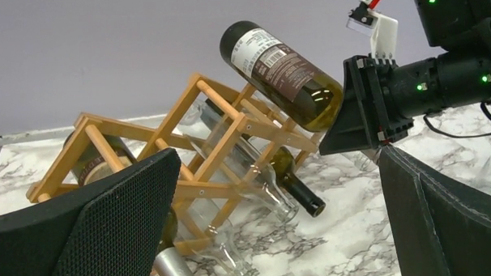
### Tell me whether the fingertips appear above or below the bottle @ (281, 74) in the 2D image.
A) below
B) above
A)

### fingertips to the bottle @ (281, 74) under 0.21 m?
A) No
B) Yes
A)

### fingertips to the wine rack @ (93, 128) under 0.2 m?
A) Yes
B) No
B)

